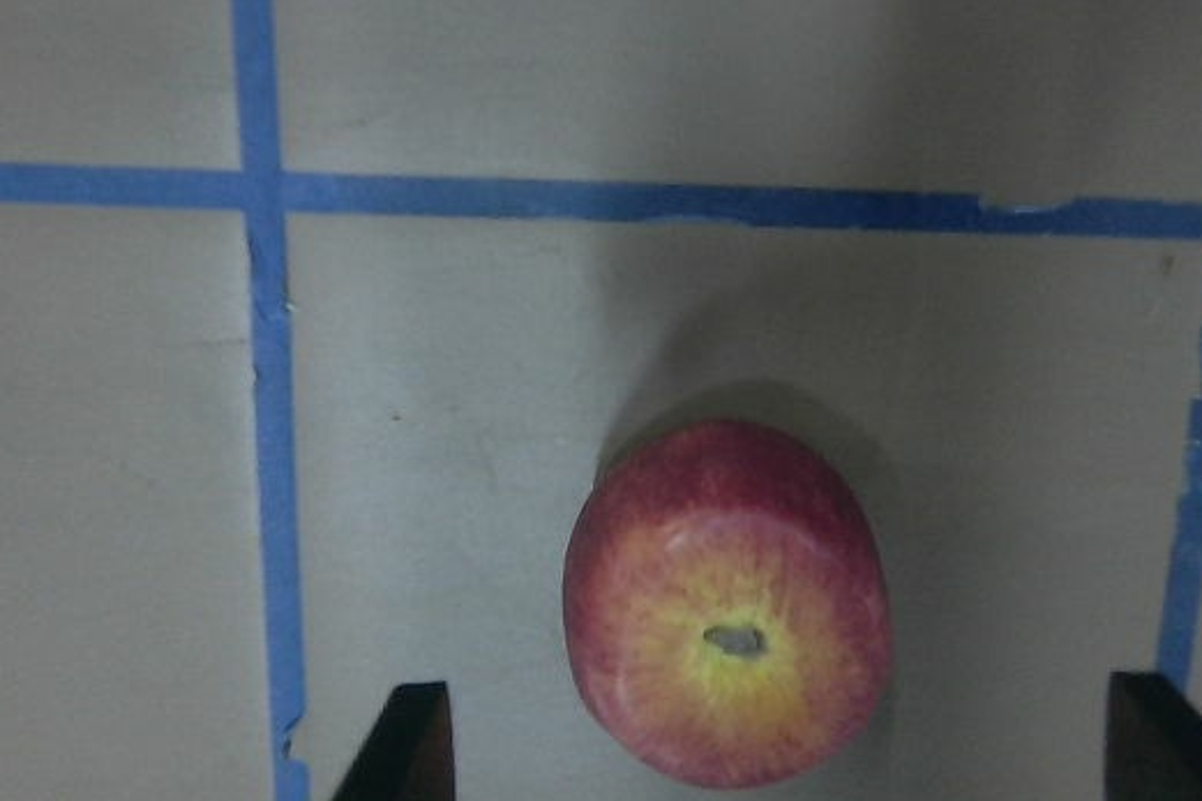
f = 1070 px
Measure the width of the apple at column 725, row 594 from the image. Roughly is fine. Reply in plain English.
Somewhere near 7 centimetres.

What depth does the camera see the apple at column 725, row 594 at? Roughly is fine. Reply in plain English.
Its depth is about 22 centimetres.

